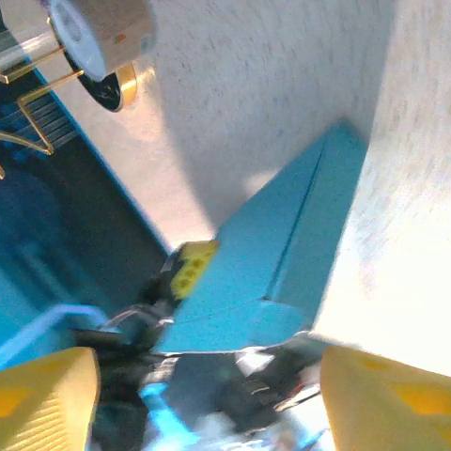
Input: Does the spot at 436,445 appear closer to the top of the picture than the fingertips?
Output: No
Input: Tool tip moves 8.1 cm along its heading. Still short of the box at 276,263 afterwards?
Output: Yes
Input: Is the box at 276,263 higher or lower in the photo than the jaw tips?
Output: Higher
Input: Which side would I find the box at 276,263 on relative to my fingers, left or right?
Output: right
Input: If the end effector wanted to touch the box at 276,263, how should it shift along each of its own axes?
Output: Right by 3.8 cm; down by 3.2 cm; forward by 10.1 cm
